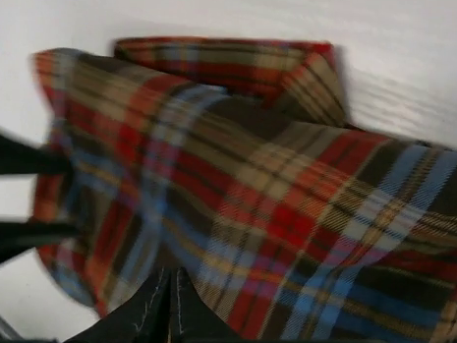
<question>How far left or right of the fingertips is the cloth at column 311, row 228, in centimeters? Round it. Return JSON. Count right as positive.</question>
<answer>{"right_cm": 6}</answer>
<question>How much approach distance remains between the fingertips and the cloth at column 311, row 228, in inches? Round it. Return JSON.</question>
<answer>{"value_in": 1}</answer>
